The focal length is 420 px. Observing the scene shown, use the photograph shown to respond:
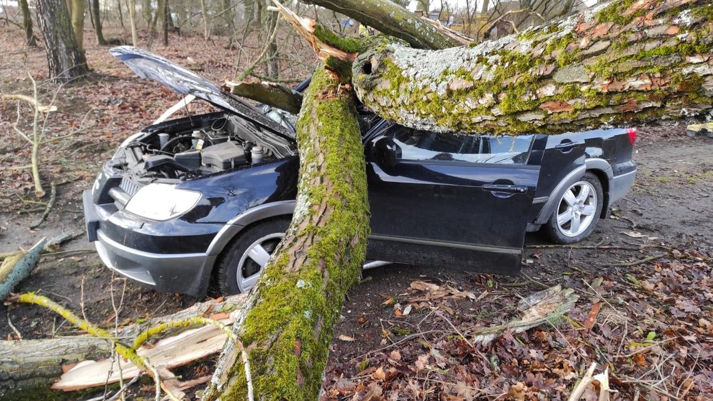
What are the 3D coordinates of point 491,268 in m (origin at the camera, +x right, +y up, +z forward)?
(1.13, -0.57, 3.50)

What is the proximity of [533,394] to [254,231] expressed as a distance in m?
2.17

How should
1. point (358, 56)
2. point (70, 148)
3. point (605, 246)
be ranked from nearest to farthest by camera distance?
point (358, 56) → point (605, 246) → point (70, 148)

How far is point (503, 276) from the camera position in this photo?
3.87 metres

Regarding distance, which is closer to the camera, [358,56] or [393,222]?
[358,56]

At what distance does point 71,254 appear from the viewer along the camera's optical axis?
4.12 meters

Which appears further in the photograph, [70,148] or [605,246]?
[70,148]

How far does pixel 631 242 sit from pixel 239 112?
430 cm

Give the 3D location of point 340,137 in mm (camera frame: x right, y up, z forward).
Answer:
(-104, 408, 2723)

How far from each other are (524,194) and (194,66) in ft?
34.0

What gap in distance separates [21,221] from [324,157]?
14.1 feet

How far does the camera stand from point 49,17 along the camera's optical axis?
8.98 meters

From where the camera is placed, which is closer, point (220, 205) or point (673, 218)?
point (220, 205)

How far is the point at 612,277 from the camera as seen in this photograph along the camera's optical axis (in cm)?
381

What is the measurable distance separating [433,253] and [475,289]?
522 millimetres

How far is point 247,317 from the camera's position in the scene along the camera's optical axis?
1.53 meters

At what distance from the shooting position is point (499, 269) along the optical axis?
349cm

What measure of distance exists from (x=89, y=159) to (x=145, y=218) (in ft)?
14.1

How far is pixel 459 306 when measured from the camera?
3.34 metres

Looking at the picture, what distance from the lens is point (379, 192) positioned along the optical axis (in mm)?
3434

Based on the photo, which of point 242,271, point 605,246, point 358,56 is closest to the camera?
point 358,56

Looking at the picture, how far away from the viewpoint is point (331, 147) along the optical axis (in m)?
2.62

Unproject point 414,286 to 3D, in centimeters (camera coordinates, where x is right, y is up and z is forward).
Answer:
(50, -75, 362)
